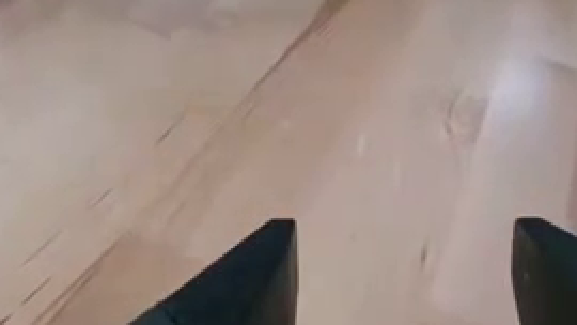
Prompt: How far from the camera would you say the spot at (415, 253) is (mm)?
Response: 228

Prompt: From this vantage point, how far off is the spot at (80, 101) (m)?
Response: 0.260

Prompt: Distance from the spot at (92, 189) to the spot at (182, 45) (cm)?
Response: 9.3

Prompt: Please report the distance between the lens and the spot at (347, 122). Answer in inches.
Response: 10.9

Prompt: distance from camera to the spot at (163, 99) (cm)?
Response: 26.9

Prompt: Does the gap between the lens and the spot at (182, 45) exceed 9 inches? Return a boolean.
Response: True

